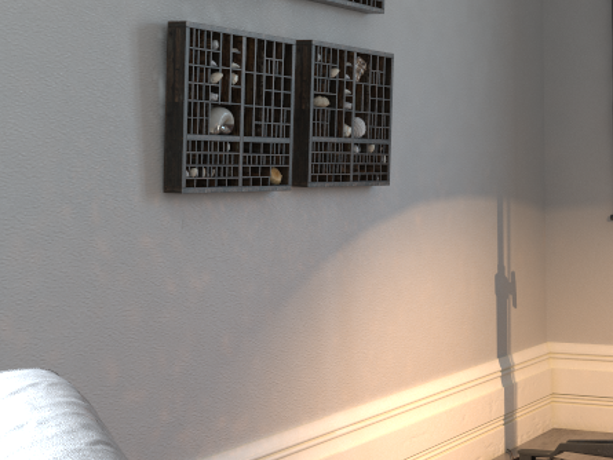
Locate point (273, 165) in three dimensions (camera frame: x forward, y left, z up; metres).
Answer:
(3.30, 0.09, 0.17)

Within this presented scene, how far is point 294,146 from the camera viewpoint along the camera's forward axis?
347cm

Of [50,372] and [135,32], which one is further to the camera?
[135,32]

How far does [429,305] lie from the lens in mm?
4198

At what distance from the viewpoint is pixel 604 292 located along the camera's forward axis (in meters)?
4.95

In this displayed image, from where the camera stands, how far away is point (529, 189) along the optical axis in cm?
493

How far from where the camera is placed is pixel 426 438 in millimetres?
4097

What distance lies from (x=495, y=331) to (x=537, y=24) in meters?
1.31

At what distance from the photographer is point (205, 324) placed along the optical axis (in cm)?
317

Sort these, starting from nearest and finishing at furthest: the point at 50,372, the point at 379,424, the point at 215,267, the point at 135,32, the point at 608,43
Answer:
the point at 50,372
the point at 135,32
the point at 215,267
the point at 379,424
the point at 608,43

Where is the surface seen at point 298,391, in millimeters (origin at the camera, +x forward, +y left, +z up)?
(3527, 20, -460)

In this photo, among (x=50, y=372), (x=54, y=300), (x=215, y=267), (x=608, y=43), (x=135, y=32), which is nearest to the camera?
(x=50, y=372)

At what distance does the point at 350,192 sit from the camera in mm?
3754

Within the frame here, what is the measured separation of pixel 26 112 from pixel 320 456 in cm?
143

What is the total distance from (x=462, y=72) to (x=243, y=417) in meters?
1.69

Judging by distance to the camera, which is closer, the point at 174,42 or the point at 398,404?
the point at 174,42

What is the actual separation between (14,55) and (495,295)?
250 cm

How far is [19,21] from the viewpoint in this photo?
104 inches

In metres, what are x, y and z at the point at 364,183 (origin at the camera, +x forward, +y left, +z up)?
(3.71, -0.18, 0.14)

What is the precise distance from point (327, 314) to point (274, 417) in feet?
1.24

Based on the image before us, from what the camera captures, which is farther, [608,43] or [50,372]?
[608,43]

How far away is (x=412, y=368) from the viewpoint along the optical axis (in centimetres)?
410

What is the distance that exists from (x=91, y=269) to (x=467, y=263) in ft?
6.37
